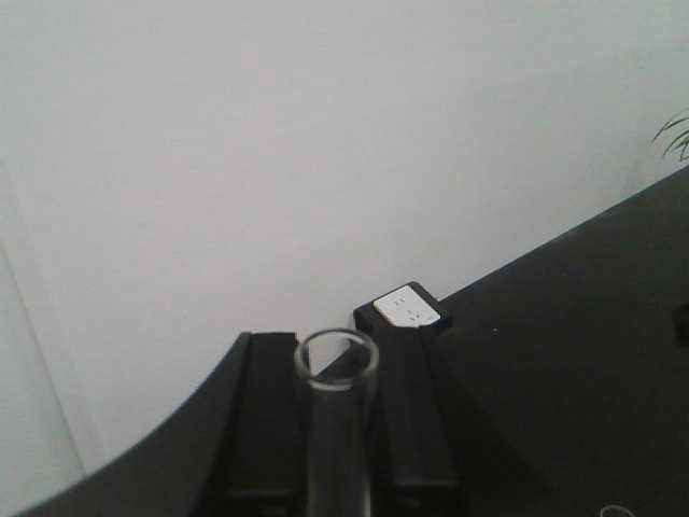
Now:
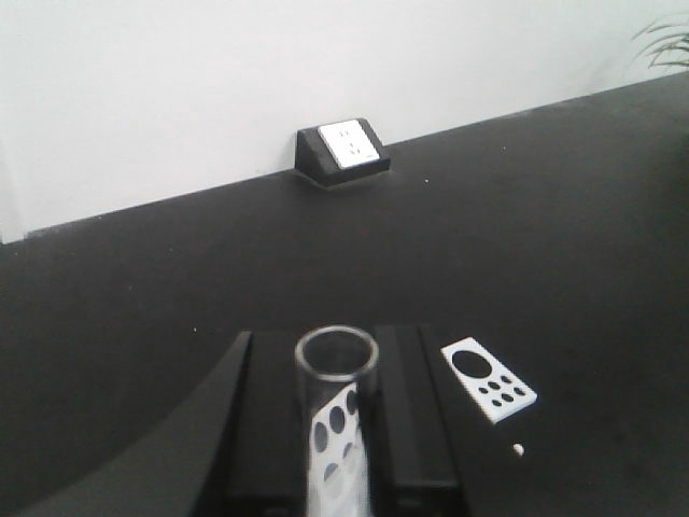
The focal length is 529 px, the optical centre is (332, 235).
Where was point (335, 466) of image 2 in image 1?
moved
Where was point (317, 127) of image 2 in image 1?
[371, 302]
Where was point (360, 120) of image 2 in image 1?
[411, 284]
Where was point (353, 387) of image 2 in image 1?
moved
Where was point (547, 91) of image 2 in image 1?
[587, 206]
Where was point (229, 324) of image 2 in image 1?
out of view
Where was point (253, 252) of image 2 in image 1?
hidden
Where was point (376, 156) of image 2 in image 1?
[436, 317]
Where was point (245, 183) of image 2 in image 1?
hidden
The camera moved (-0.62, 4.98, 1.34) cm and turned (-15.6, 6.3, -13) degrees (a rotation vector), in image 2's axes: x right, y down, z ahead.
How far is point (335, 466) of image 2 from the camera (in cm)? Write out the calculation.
In image 1: it moved, so can't triangulate
Depth ≈ 10.3 cm
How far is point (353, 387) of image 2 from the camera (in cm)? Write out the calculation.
In image 1: it moved, so can't triangulate
Depth ≈ 10.1 cm
